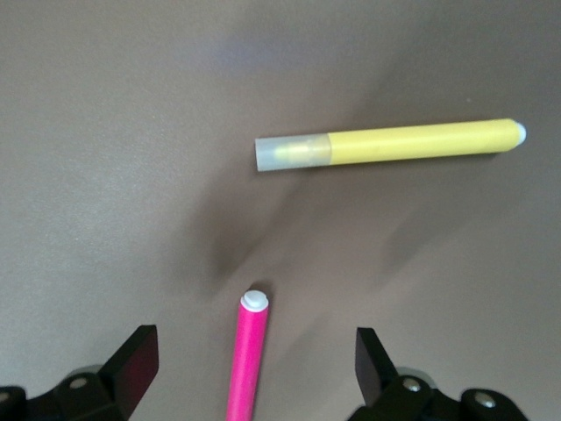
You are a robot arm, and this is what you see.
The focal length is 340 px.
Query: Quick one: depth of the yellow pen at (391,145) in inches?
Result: 6.3 inches.
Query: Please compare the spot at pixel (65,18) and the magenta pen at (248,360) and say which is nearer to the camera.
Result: The spot at pixel (65,18).
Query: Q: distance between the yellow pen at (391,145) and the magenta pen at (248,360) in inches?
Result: 5.5 inches.
